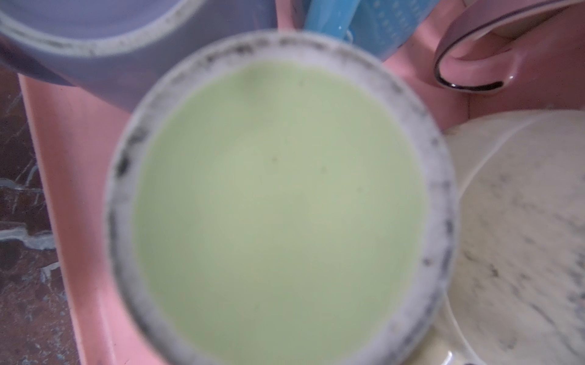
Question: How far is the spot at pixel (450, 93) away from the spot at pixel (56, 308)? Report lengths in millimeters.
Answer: 296

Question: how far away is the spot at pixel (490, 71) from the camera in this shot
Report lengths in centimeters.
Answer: 11.3

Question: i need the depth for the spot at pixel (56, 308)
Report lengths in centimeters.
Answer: 13.9

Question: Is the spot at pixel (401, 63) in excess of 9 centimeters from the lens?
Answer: Yes.

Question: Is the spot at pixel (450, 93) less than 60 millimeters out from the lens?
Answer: No.

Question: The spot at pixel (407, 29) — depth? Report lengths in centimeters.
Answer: 9.8

